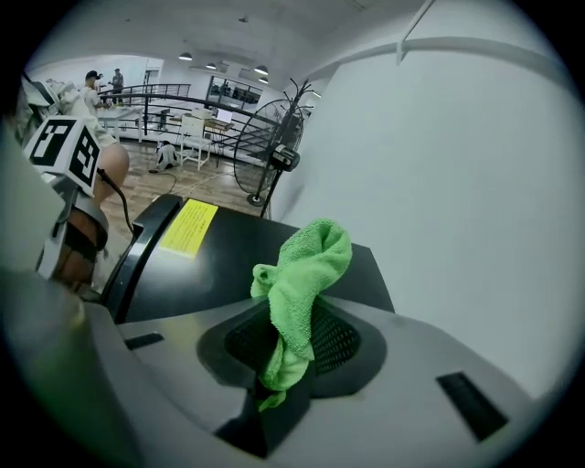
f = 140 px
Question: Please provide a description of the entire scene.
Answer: A wide-angle view shows a green cloth at the gripper in the foreground, in front of a black surface bearing a yellow label. A cube with black-and-white markers is visible on the left, and a plain white wall fills the right side. In the background, there are people, a large fan, railings and a white chair in a spacious room with a wooden floor.

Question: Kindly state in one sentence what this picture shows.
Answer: The picture shows a gripper with a green cloth near a black surface, inside a large room with a fan and people in the background.

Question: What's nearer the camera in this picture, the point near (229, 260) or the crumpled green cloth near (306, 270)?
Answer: the crumpled green cloth

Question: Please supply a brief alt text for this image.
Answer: Gripper camera view of a green cloth in front of a black surface in a large room.

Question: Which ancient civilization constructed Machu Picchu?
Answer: The Inca civilization

